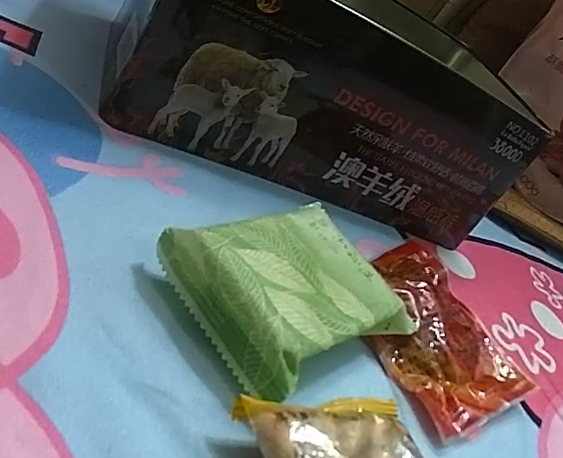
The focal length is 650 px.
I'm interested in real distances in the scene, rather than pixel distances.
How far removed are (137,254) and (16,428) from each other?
79mm

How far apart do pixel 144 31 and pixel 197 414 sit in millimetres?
148

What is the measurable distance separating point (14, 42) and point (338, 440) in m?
0.226

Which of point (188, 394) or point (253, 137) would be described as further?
point (253, 137)

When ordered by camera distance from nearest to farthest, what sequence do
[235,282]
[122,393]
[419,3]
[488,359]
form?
[122,393] → [235,282] → [488,359] → [419,3]

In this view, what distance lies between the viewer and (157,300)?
7.79 inches

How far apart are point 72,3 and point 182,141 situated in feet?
0.439

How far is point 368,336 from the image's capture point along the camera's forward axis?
238 mm

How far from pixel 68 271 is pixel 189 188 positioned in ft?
0.250

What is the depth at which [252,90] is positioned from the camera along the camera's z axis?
0.260 metres

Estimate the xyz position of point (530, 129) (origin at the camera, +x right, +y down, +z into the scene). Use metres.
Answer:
(0.118, -0.053, 0.299)

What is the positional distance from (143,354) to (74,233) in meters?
0.049

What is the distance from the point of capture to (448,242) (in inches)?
13.32

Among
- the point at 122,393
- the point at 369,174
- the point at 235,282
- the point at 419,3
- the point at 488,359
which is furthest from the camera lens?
the point at 419,3

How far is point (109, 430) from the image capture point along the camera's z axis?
15.4 centimetres

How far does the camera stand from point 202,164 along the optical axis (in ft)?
0.887

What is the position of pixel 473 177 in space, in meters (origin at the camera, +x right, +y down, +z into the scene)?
(0.094, -0.027, 0.313)

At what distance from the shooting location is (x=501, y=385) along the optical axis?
251 millimetres

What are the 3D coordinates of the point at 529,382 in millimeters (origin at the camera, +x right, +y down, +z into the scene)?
(109, 66, 263)

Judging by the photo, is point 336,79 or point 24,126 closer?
point 24,126

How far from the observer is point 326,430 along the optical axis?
16.6cm

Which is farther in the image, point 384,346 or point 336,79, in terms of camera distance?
point 336,79

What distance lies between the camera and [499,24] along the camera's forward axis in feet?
1.593
